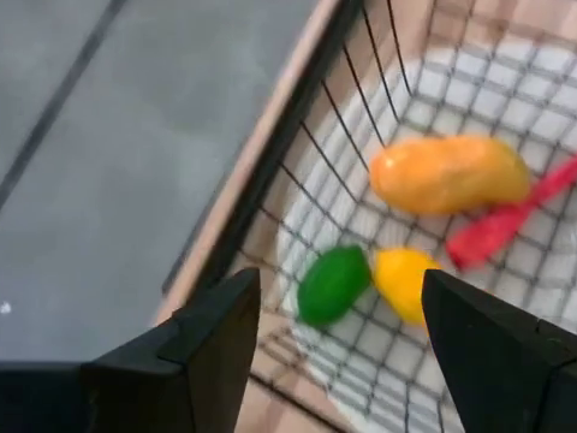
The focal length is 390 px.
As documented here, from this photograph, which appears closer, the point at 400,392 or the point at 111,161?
the point at 400,392

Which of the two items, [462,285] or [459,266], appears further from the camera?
[459,266]

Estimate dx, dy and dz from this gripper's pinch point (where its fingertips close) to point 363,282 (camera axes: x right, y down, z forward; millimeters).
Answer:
(40, 30, 184)

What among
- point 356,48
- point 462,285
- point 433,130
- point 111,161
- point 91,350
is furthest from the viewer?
point 111,161

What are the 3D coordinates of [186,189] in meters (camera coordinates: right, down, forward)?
(-0.349, -0.093, 1.375)

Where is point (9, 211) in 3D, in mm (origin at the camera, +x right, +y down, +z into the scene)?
(-1053, -20, 1529)

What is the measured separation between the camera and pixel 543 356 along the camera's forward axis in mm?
59

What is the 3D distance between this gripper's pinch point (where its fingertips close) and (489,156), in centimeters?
21.3

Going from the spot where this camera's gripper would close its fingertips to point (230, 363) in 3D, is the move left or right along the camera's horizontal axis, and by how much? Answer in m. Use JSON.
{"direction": "left", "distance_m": 0.029}

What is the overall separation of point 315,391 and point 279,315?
0.067 metres

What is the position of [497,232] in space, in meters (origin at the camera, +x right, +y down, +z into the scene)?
(0.159, 0.012, 0.285)

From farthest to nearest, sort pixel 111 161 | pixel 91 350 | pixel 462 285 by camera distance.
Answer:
pixel 111 161, pixel 91 350, pixel 462 285

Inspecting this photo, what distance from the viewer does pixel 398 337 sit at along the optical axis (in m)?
0.305

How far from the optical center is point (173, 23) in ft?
5.193

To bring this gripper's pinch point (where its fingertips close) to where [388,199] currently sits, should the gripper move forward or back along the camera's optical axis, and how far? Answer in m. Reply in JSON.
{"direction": "forward", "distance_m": 0.178}

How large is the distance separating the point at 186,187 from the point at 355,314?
115.0 centimetres

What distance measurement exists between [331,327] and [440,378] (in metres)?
0.093

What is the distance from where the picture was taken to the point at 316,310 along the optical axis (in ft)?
0.945

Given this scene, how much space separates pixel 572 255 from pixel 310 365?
0.737 ft

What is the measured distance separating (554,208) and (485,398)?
288 mm

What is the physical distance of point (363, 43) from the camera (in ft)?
1.234

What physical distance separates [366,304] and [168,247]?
111.5 centimetres

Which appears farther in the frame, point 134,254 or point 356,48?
point 134,254

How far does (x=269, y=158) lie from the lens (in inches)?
14.09

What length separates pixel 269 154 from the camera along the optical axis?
358mm

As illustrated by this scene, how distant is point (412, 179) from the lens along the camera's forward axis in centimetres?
28.0

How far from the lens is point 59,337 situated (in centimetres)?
133.7
